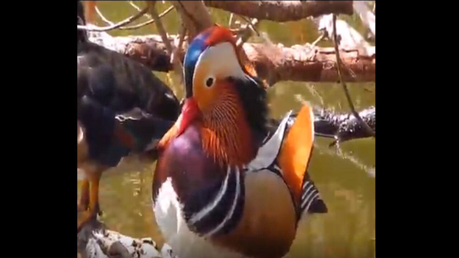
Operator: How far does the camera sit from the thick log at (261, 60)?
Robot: approx. 1.057 m
